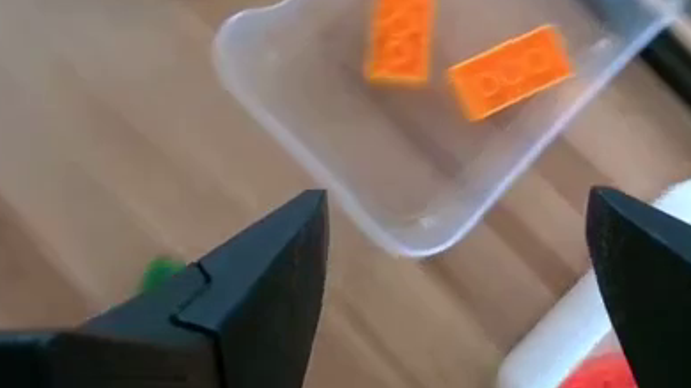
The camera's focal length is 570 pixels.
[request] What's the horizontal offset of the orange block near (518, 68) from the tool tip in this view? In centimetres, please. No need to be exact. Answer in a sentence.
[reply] Lining my fingers up with the orange block near (518, 68) takes a sideways move of 5 centimetres right.
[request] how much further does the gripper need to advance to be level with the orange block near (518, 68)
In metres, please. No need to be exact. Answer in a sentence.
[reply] To be level with the orange block near (518, 68), the gripper must still advance 0.22 metres.
